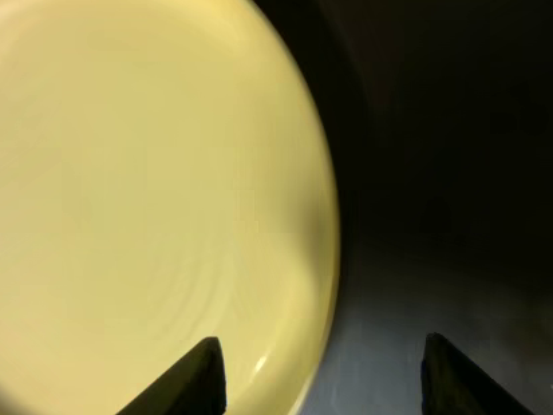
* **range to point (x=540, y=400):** 11 centimeters
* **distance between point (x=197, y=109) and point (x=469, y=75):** 8 centimeters
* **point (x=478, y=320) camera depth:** 12 centimeters
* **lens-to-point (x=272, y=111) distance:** 13 centimeters
